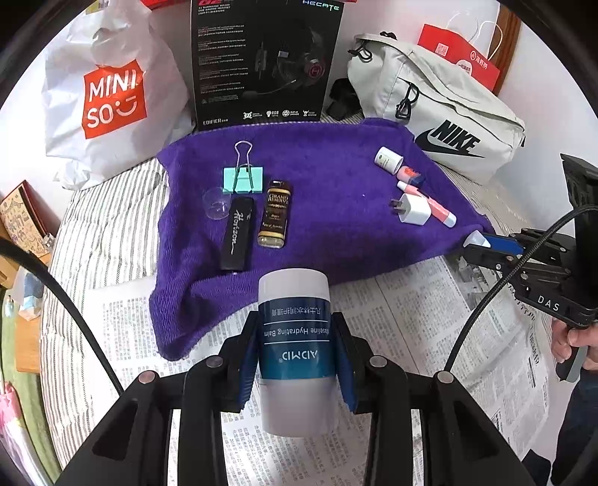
point 486,332 depth from viewpoint - 0.175 meters
binder clip (x, y) - 243,180
which nearer the grey sling bag located at 441,112 or point 292,217 - Point 292,217
spatial distance point 171,331 to point 162,151 - 0.219 meters
the purple towel located at 329,176 distance from lens - 0.261 meters
